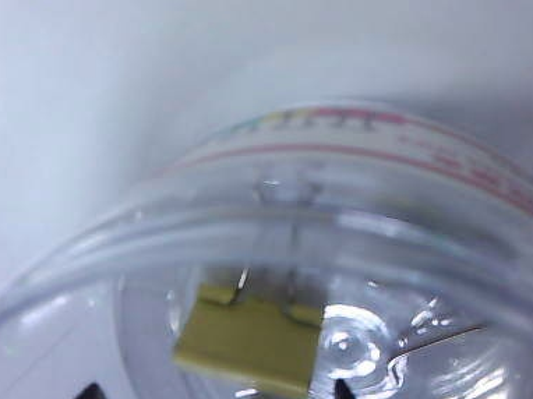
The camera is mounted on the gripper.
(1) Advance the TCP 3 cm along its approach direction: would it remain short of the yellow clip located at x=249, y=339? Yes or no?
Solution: No
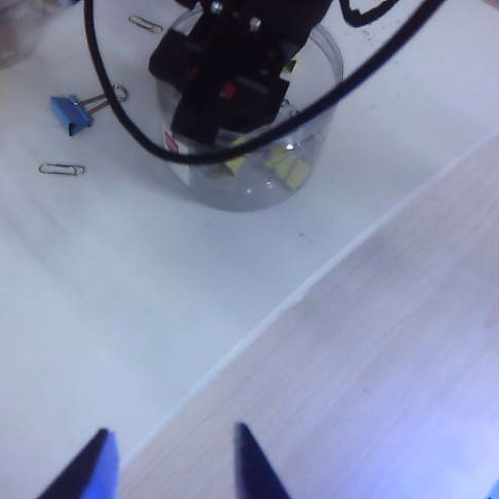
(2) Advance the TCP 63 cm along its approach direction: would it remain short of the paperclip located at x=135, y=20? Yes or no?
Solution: No
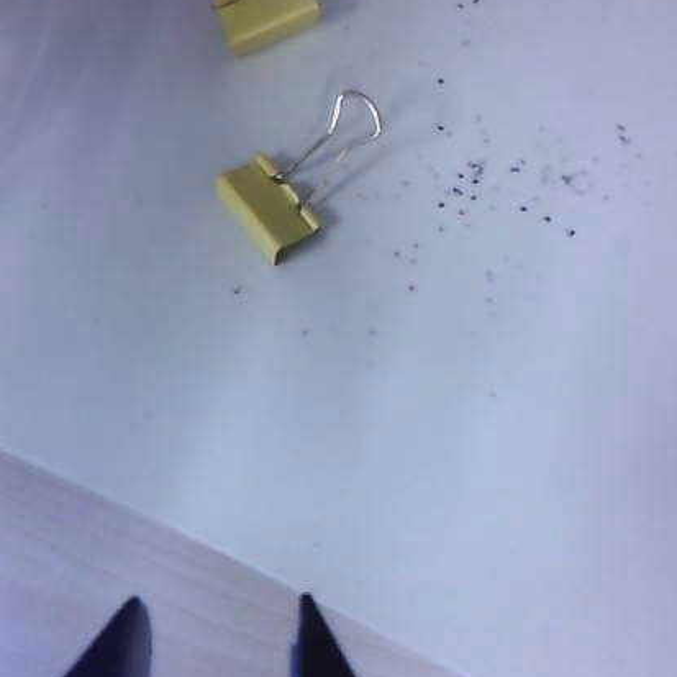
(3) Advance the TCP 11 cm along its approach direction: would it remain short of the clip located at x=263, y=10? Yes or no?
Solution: Yes
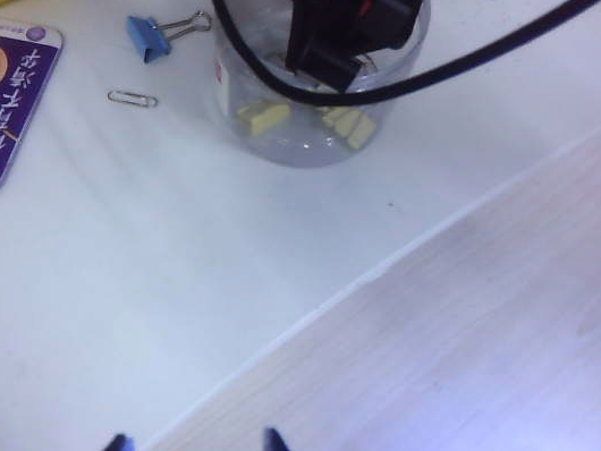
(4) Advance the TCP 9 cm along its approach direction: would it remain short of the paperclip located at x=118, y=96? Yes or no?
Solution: Yes
